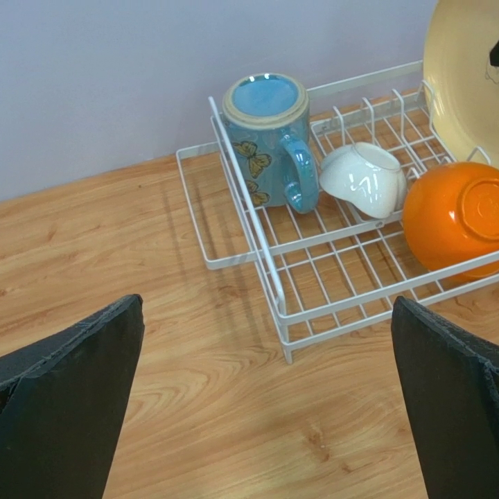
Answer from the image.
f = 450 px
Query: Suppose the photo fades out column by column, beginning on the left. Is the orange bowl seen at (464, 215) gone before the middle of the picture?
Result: no
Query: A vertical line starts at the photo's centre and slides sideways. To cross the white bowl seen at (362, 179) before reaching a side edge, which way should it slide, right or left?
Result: right
